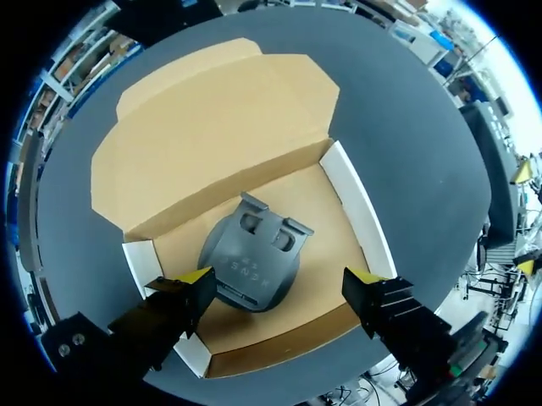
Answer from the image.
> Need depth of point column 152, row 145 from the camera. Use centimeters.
12.2
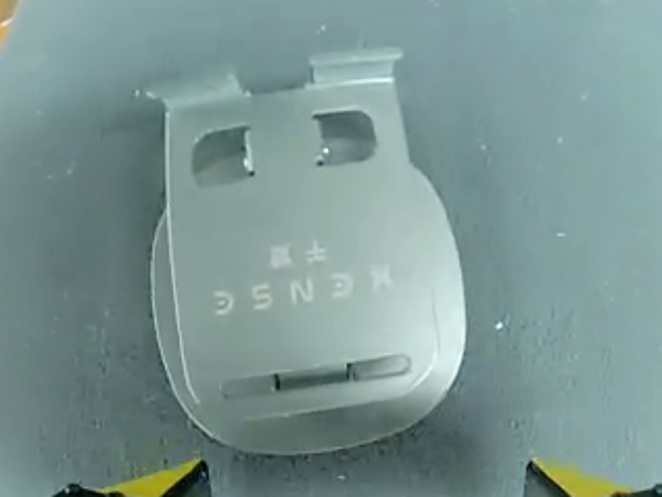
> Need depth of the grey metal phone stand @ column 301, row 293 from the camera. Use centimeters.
9.8
